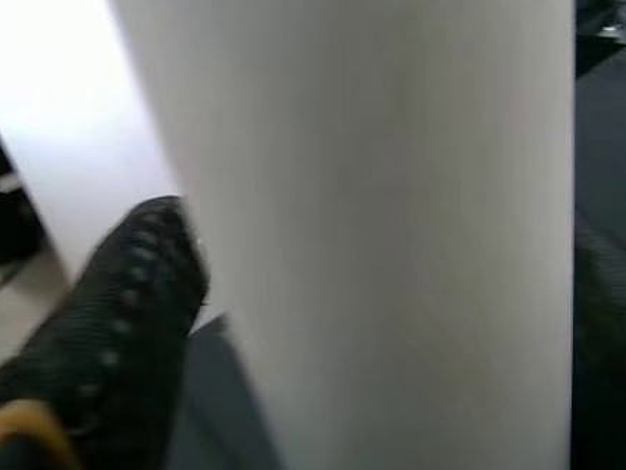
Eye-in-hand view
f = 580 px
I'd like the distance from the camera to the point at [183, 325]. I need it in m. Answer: 0.075m
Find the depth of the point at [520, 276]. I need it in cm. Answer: 5.4cm
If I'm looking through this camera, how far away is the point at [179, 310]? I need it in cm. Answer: 7.4cm
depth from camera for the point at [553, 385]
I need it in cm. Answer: 6.0cm
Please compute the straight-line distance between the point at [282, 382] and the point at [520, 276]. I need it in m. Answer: 0.027m
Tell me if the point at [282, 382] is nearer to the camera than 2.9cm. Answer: no
